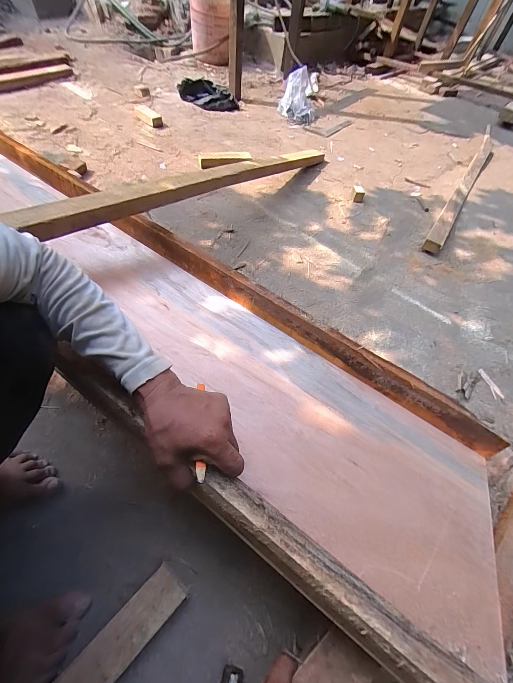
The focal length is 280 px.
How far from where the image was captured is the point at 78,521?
0.467 metres

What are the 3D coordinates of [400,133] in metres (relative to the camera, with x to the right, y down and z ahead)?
(0.791, -1.148, 1.515)

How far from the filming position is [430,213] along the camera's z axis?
3.622 ft

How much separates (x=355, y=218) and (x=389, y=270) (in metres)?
0.285

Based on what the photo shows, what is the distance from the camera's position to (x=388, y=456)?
0.451 m

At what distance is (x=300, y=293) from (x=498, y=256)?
78.5 cm

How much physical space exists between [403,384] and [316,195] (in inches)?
35.69

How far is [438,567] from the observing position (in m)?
0.348

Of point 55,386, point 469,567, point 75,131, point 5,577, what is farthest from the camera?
point 75,131

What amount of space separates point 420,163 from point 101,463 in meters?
1.772

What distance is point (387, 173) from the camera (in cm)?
126.1

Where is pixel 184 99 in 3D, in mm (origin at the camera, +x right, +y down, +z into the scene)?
(-383, -1288, 1465)

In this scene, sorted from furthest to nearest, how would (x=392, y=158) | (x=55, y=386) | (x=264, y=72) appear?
(x=264, y=72) > (x=392, y=158) > (x=55, y=386)

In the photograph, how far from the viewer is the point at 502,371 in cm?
72.6

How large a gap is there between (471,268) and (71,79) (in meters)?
2.041

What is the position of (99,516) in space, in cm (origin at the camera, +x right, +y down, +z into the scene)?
(-27.2, 30.2, 47.6)

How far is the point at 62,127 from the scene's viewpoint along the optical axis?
1.130 meters

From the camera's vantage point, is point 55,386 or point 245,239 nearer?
point 55,386

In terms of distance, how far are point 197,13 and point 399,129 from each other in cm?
137.2

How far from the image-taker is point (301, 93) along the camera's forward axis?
146.1 centimetres

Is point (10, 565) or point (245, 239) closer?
point (10, 565)

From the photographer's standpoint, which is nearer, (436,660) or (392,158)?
(436,660)

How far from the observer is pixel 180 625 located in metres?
0.414
